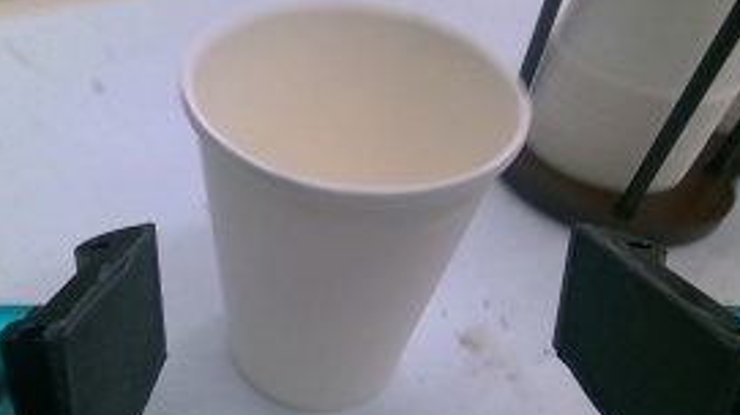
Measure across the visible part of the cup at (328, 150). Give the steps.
Actual size ~ 9.4 cm
Opposite edges: (227, 329), (405, 15)
Size in the image = sqrt((405 - 227)**2 + (329 - 15)**2) = 361 px
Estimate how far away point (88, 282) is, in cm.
8.0
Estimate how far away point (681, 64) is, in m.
0.206
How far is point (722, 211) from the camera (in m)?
0.242
